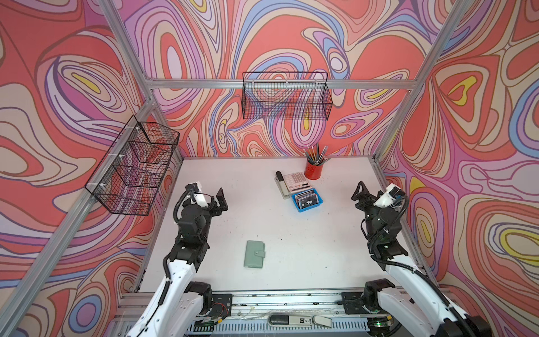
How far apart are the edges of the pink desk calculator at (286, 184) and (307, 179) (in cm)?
12.3
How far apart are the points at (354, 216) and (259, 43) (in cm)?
87.2
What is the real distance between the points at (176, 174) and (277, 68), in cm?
80.1
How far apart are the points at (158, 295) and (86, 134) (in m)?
0.533
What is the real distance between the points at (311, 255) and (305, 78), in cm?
78.4
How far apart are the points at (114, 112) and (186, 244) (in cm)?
56.6
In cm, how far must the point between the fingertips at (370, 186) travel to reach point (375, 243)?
24.0
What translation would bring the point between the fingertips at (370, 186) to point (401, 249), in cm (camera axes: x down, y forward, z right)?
17.5, -18.0, 0.2
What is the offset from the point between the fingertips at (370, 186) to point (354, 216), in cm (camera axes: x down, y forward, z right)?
15.2, 21.8, 2.8
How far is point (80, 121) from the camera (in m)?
0.611
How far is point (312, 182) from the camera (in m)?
1.114
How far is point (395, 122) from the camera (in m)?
1.088
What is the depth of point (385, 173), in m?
1.225
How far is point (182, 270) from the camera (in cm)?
51.3
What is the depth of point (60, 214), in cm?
55.4
